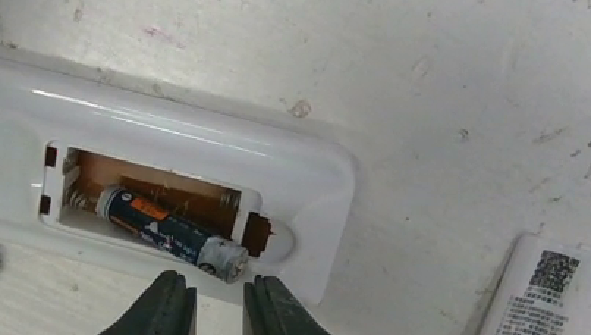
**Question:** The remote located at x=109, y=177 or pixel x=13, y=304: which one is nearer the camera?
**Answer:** The remote located at x=109, y=177, by the look of it.

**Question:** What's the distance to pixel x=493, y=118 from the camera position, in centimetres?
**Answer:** Pixel x=493, y=118 sits about 17.4 centimetres away.

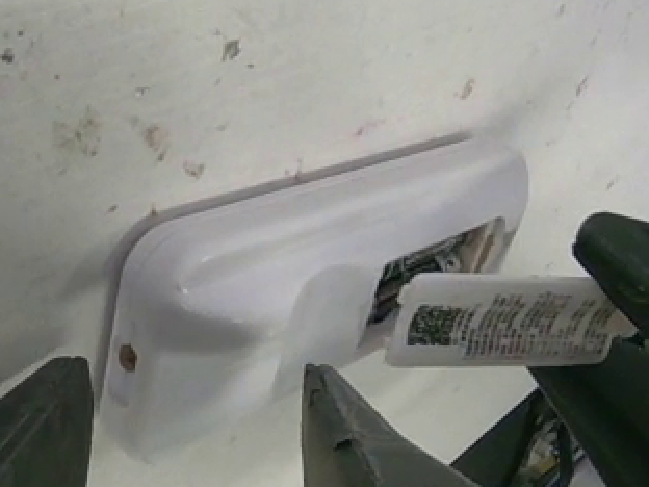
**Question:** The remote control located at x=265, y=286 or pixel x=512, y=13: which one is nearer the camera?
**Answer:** The remote control located at x=265, y=286, by the look of it.

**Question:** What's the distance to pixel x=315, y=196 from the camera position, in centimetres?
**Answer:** Pixel x=315, y=196 sits about 18.1 centimetres away.

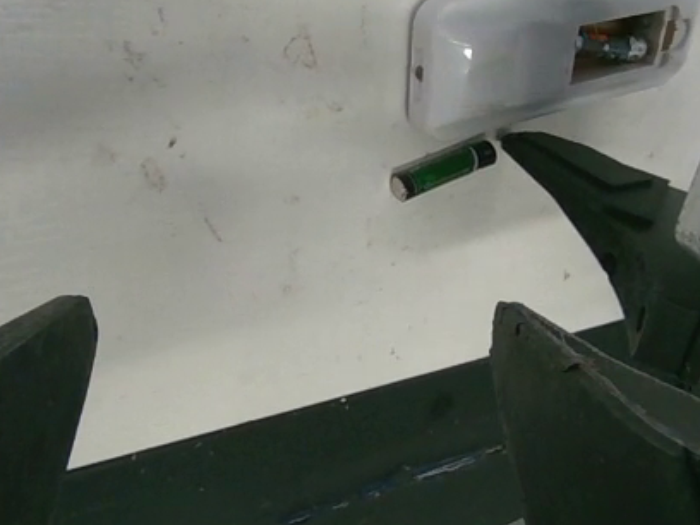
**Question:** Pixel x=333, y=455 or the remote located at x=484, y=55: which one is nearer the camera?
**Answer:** The remote located at x=484, y=55, by the look of it.

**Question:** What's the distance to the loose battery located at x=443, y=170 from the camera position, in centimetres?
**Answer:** The loose battery located at x=443, y=170 sits about 27.4 centimetres away.

